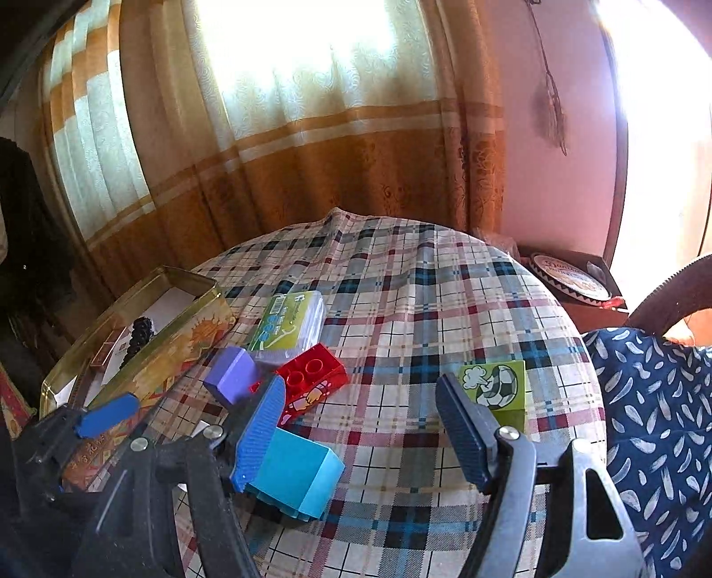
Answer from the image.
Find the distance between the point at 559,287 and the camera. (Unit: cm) 50.8 cm
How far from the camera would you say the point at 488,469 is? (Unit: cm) 6.1 cm
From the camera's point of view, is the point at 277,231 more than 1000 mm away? nope
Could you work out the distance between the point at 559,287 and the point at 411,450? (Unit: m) 0.580 m
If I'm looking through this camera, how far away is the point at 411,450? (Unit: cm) 14.1 cm
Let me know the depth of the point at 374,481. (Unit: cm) 13.0 cm
